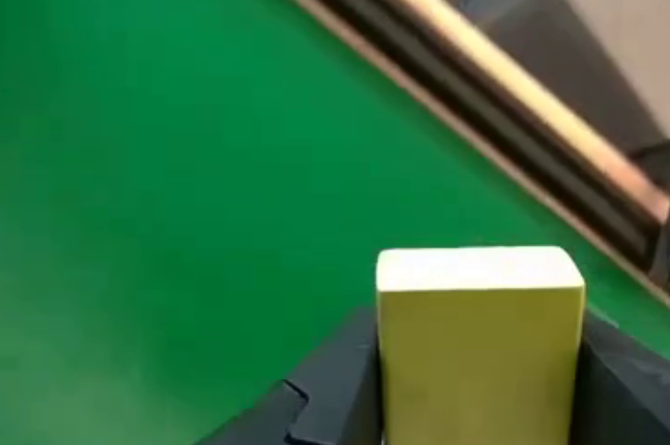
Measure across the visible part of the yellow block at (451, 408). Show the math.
Actual size ≈ 2.8 cm
Edges: (386, 408), (570, 408)
Size in the image = 570 − 386 = 184 px
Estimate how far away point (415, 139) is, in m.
0.277
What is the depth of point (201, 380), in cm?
23.8
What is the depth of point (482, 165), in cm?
28.5
